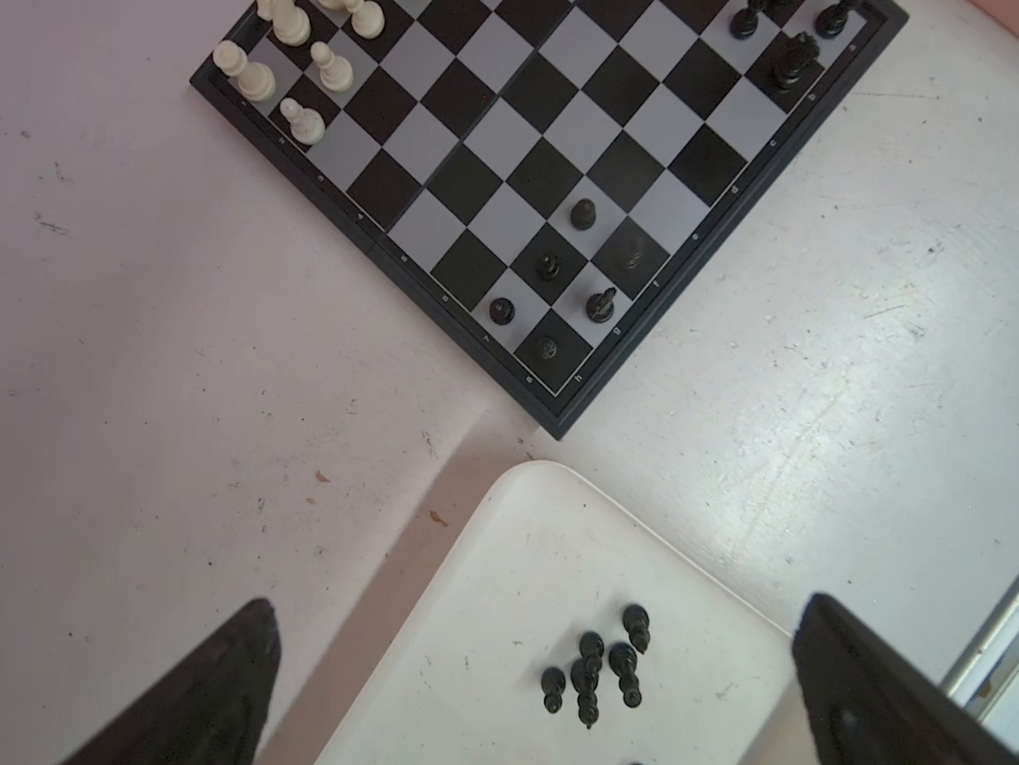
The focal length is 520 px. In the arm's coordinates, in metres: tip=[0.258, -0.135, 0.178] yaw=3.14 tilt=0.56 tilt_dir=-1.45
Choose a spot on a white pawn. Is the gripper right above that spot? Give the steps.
White pawn: at (335, 67)
Where the gripper would land: (554, 476)
Gap right in the image ≈ -0.103 m
Gap up in the image ≈ 0.186 m
Image right, in the arm's axes = (cos(yaw), sin(yaw)) = (cos(3.14), sin(3.14)) = (-1.000, 0.002)
Image up, in the arm's axes = (-sin(yaw), cos(yaw)) = (-0.002, -1.000)
Move = gap right × image right + gap up × image up = -0.103 × (-1.000, 0.002) + 0.186 × (-0.002, -1.000) = (0.103, -0.186) m
New position = tip + move = (0.258, -0.135) + (0.103, -0.186) = (0.361, -0.321) m
Length of the move = √(0.103² + (-0.186)²) = 0.213 m
Lined up (within 0.02 m)? 0.213 ≥ 0.02, so no
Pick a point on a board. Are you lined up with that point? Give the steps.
Board: at (563, 80)
Where the gripper would land: (554, 476)
Gap right in the image ≈ 0.007 m
Gap up in the image ≈ 0.179 m
Image right, in the arm's axes = (cos(yaw), sin(yaw)) = (cos(3.14), sin(3.14)) = (-1.000, 0.002)
Image up, in the arm's axes = (-sin(yaw), cos(yaw)) = (-0.002, -1.000)
Move = gap right × image right + gap up × image up = 0.007 × (-1.000, 0.002) + 0.179 × (-0.002, -1.000) = (-0.007, -0.179) m
New position = tip + move = (0.258, -0.135) + (-0.007, -0.179) = (0.251, -0.314) m
Length of the move = √((-0.007)² + (-0.179)²) = 0.179 m
Lined up (within 0.02 m)? 0.179 ≥ 0.02, so no
